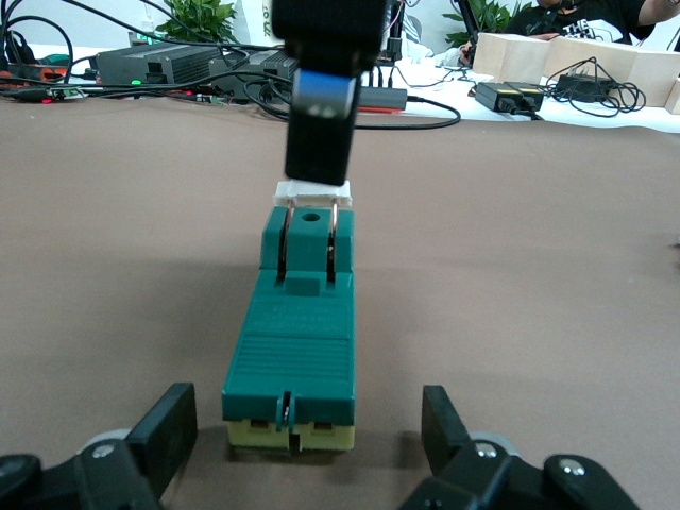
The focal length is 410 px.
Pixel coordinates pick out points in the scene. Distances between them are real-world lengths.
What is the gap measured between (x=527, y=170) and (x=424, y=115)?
23.5cm

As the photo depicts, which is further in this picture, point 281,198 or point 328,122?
point 281,198

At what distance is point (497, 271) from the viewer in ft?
0.820

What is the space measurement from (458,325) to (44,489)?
0.557 feet

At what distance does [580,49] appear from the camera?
2.811 ft

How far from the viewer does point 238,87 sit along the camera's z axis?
605mm

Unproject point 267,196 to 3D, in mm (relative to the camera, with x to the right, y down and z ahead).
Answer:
(-61, -51, 330)

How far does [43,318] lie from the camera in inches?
7.79

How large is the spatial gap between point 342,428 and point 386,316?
0.080 metres

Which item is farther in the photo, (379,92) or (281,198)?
(379,92)

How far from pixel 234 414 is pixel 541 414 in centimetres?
11.8

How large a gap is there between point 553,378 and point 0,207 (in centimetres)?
36.8

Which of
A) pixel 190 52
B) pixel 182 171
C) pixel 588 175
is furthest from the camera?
pixel 190 52

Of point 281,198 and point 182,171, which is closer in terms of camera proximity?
point 281,198

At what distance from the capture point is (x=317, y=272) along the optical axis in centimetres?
18.3

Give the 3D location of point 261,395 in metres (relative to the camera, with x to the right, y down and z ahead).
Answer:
(-0.026, 0.043, 0.131)

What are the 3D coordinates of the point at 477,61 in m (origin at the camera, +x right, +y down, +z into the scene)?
(0.343, -0.506, 1.042)

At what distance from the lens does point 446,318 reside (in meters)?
0.210

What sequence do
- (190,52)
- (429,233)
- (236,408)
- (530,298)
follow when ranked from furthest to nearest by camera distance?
(190,52) > (429,233) > (530,298) > (236,408)

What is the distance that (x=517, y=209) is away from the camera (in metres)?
0.328

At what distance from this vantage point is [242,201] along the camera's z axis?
1.050 feet

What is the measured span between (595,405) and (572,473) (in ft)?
0.286

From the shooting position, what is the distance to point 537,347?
19.4cm
